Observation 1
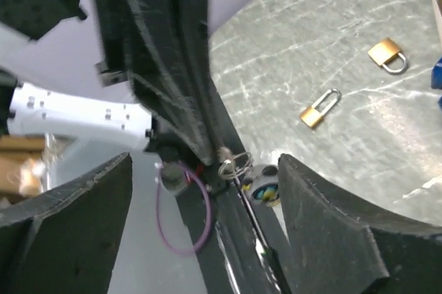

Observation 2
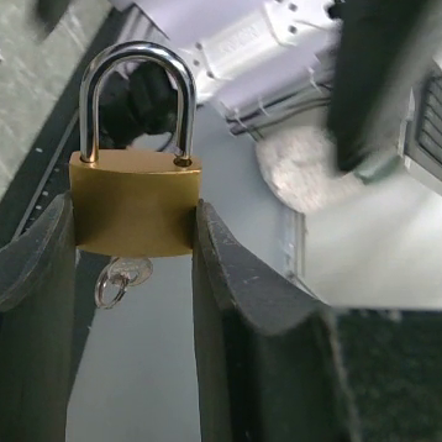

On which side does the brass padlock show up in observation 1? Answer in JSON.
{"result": "right"}
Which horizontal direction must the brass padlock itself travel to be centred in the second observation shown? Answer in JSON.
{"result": "right"}
